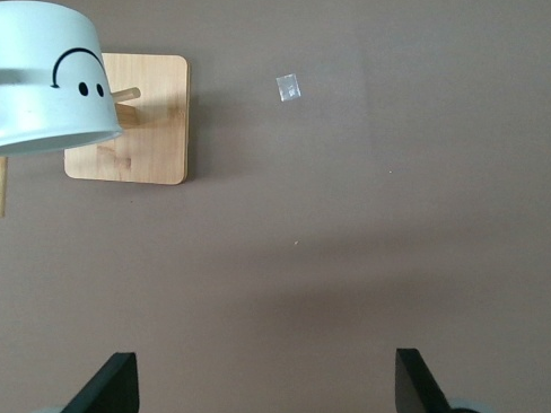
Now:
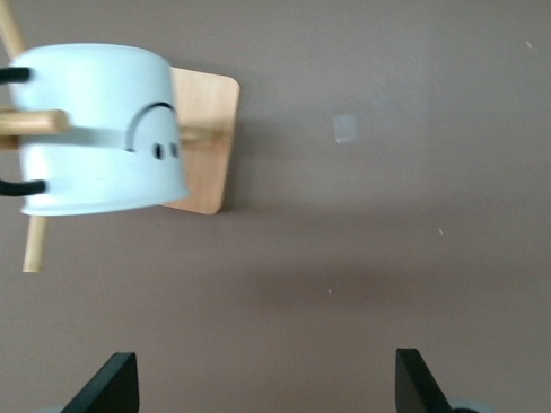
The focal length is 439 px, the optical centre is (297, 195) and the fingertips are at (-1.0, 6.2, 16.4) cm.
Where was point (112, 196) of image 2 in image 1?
[45, 126]
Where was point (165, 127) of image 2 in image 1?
[90, 70]
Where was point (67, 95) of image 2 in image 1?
out of view
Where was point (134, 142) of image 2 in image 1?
[59, 79]
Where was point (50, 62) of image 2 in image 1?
out of view
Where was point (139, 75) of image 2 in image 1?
[60, 24]
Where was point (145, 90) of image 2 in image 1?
[66, 38]
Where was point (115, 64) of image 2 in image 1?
[37, 16]
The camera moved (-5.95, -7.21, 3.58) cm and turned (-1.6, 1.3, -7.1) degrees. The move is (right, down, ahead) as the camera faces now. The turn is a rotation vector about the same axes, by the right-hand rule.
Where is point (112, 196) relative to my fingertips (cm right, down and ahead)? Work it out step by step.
In image 1: (45, 126)
Lens distortion: small
Without the rotation = (45, 126) rotated by (1.6, -1.3, 7.1) degrees = (42, 81)
Shift in y = 81 - 196 = -115 px
Pixels from centre = 81 - 195 = -114 px
Depth = (focal length * move down - pixels from centre * move ahead) / shift = (439 * (-7.21) - (-114) * 3.58) / (-115) = (-3165.19 - (-408.12)) / (-115) = -2757.07 / (-115) = 24.0 cm
Right of the camera = (x - centre x) * depth / focal length = (112 - 297) * 24.0 / 439 = -10.1 cm
Down from the camera = (y - centre y) * depth / focal length = (196 - 195) * 24.0 / 439 = 0.1 cm
From the fingertips = (right, down, depth) - fingertips = (-10.1, 0.1, 24.0) - (-1.0, 6.2, 16.4) = (-9.1, -6.1, 7.6) cm
Between the fingers? no
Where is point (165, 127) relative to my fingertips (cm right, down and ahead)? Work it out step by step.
In image 1: (90, 70)
Lens distortion: small
Without the rotation = (90, 70) rotated by (1.6, -1.3, 7.1) degrees = (94, 29)
Shift in y = 29 - 127 = -98 px
Pixels from centre = 29 - 195 = -166 px
Depth = (focal length * move down - pixels from centre * move ahead) / shift = (439 * (-7.21) - (-166) * 3.58) / (-98) = (-3165.19 - (-594.28)) / (-98) = -2570.91 / (-98) = 26.2 cm
Right of the camera = (x - centre x) * depth / focal length = (165 - 297) * 26.2 / 439 = -7.9 cm
Down from the camera = (y - centre y) * depth / focal length = (127 - 195) * 26.2 / 439 = -4.1 cm
From the fingertips = (right, down, depth) - fingertips = (-7.9, -4.1, 26.2) - (-1.0, 6.2, 16.4) = (-6.9, -10.3, 9.8) cm
Between the fingers? no
